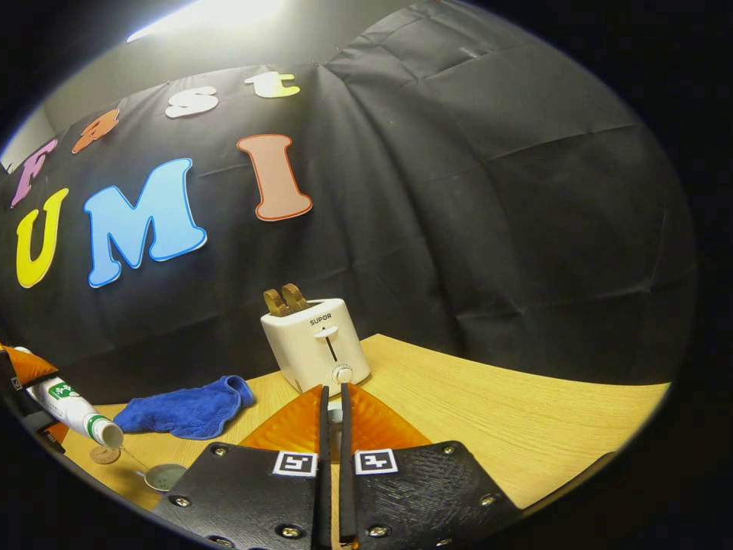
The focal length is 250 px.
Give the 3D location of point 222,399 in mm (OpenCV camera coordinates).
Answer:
(-263, 270, 346)

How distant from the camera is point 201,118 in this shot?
1.660 feet

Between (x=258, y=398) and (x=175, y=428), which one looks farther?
(x=258, y=398)

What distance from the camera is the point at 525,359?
398 mm

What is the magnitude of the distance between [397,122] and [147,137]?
761mm

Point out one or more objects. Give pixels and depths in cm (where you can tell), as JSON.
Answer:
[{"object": "blue cloth", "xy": [185, 412], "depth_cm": 28.8}, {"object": "white toaster", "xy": [315, 347], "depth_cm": 34.0}, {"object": "bottle", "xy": [73, 414]}, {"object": "coaster", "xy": [105, 455]}]

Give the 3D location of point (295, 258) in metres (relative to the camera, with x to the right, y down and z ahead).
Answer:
(-0.187, -0.050, 0.628)

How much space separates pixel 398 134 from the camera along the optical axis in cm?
53.3

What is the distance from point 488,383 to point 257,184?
2.355 ft

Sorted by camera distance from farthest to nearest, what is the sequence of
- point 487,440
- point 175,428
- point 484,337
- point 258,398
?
1. point 484,337
2. point 258,398
3. point 175,428
4. point 487,440

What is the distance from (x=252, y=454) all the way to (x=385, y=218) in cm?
63.0

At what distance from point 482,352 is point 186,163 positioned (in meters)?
0.938

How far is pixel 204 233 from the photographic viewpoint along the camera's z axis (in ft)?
1.619

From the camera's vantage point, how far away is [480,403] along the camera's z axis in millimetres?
225

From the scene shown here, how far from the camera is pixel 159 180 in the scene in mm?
427

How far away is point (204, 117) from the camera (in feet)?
1.675

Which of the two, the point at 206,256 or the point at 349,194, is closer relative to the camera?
the point at 206,256

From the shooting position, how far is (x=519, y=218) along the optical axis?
0.382 metres
